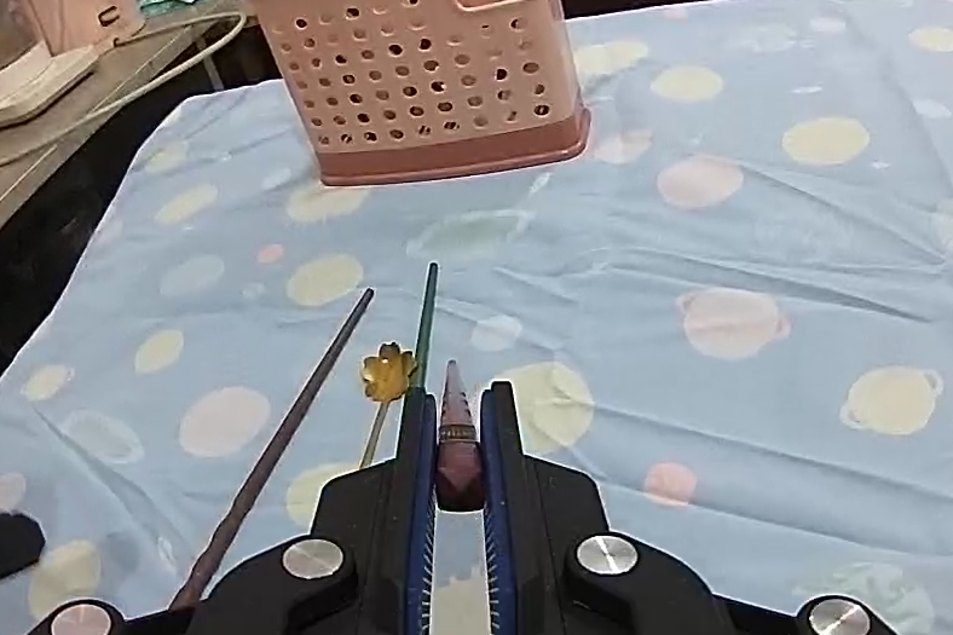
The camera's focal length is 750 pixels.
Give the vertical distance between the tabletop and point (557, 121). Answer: 2.1 cm
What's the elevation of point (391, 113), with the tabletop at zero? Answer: 4.3 cm
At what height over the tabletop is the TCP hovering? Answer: 13.0 cm
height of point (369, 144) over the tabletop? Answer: 2.5 cm
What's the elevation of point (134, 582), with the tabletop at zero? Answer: 0.0 cm
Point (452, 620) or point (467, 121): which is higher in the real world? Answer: point (467, 121)
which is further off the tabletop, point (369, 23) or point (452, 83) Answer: point (369, 23)
